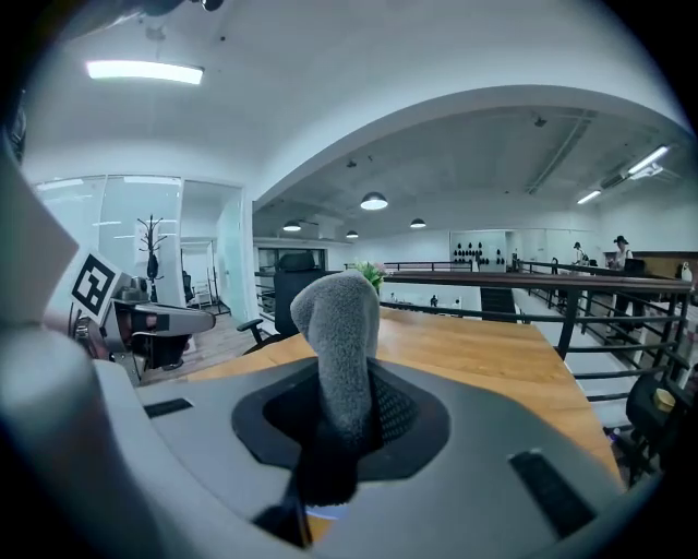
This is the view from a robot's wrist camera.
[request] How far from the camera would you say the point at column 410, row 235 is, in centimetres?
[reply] It's roughly 550.1cm from the lens.
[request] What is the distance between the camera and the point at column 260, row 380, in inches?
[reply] About 2.5in.
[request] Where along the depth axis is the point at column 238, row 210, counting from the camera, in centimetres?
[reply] 226.5cm, roughly.
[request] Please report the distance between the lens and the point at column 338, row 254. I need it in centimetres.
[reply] Estimated at 627.7cm.
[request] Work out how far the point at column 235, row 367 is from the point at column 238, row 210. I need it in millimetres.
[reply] Best guess: 2715mm.
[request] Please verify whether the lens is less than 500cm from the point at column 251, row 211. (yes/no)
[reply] yes
